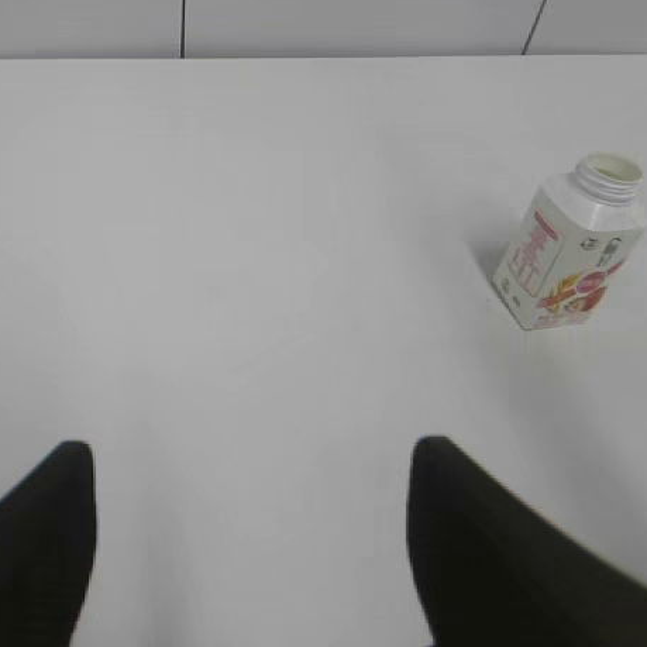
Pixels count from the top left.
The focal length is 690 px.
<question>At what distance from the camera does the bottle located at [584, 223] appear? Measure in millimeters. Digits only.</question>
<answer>378</answer>
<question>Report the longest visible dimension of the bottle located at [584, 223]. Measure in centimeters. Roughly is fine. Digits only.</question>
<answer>12</answer>
